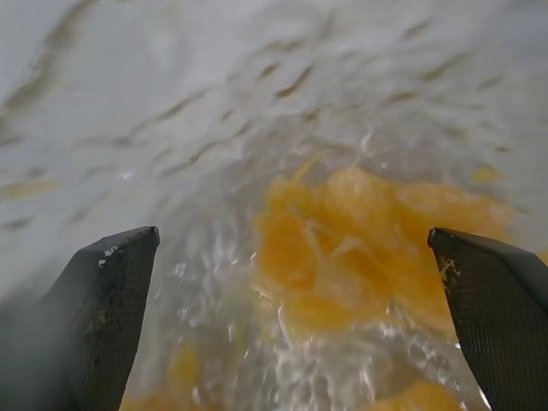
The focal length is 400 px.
What distance is the spot at (291, 337) from the camera at?
roughly 11.2 centimetres
Range to the small yellow-orange citrus segments @ (360, 248)?
roughly 11.5 centimetres
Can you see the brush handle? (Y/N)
N
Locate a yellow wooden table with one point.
no yellow wooden table in this image
